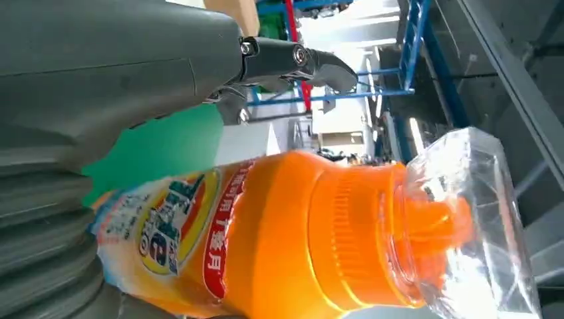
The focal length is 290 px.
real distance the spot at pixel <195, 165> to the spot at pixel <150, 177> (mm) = 207
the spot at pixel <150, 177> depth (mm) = 613
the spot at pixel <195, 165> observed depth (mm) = 816
